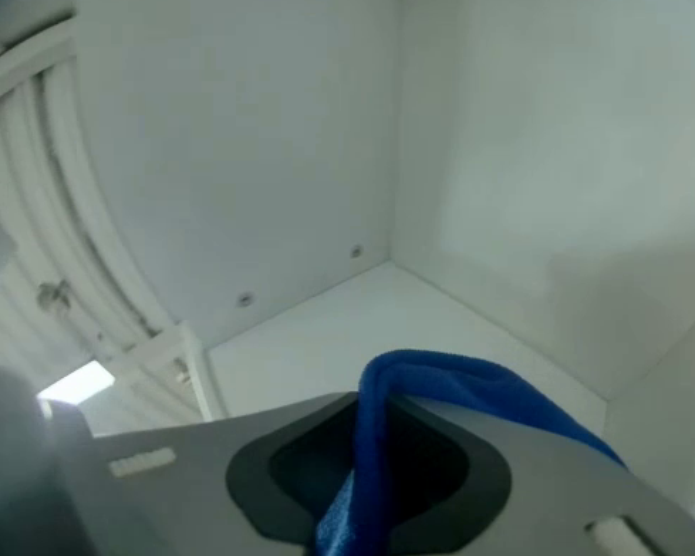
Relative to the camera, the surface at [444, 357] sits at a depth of 4 inches.
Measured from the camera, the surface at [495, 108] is 5 inches away.
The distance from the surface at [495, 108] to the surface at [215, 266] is 10 inches.
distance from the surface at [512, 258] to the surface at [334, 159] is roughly 7 inches
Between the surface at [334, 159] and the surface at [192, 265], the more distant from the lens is the surface at [334, 159].
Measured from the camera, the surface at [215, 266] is 6 inches away.
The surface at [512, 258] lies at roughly 6 inches from the camera.
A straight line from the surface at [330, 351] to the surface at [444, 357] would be 4 inches long.
